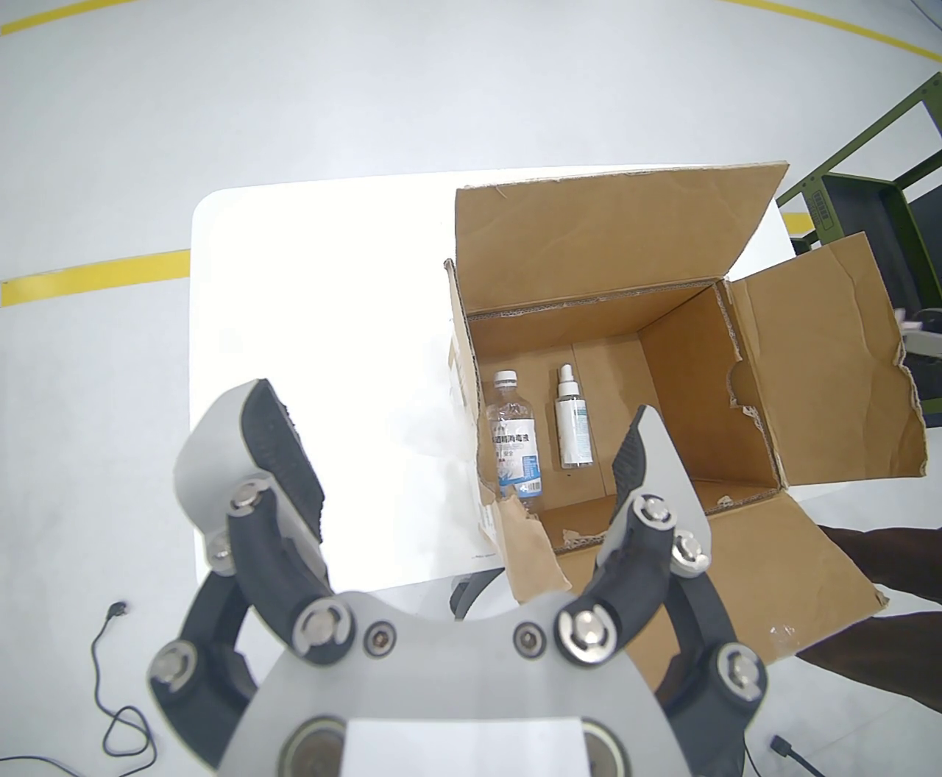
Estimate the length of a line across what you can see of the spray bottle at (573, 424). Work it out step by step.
True size ≈ 14.0 cm
Edge pixels: (566, 363), (578, 467)
Apparent size = √((578 - 566)² + (467 - 363)²) = 105 px
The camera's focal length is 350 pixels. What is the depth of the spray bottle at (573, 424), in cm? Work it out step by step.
Depth = focal length · true size / apparent size = 350 · 14.0 / 105 = 46.7 cm
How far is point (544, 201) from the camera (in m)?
0.264
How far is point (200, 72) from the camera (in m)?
1.274
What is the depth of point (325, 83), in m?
1.307
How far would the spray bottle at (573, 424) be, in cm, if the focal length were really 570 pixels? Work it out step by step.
Depth = focal length · true size / apparent size = 570 · 14.0 / 105 = 76.0 cm
